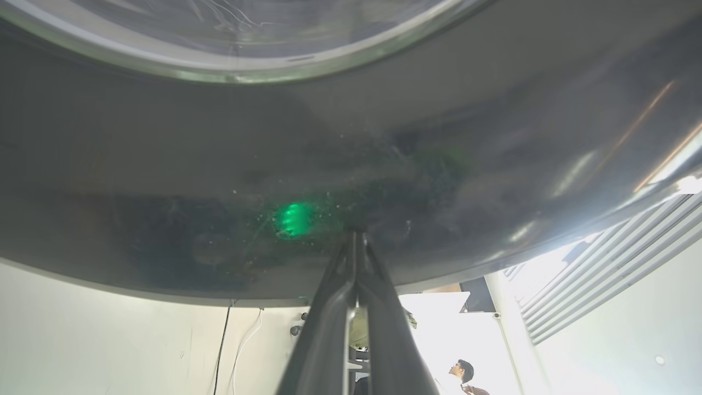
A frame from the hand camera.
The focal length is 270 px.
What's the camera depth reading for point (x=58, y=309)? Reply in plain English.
The depth is 15.9in.
